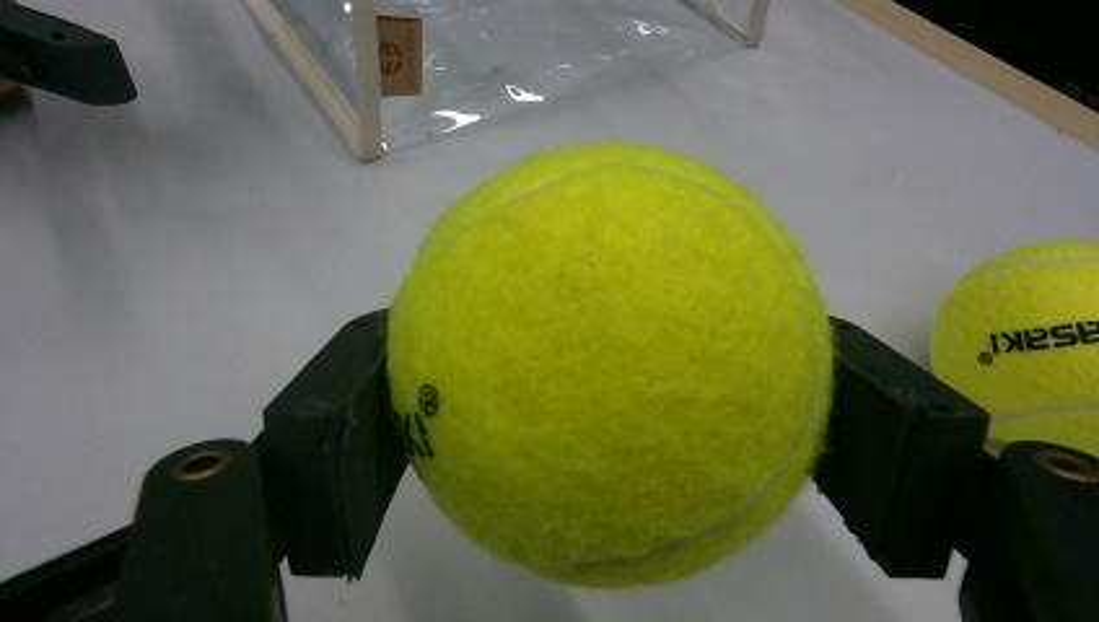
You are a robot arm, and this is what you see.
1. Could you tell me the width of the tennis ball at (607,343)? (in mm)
Maybe 58 millimeters.
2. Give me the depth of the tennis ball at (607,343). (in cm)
Somewhere near 6 centimeters.
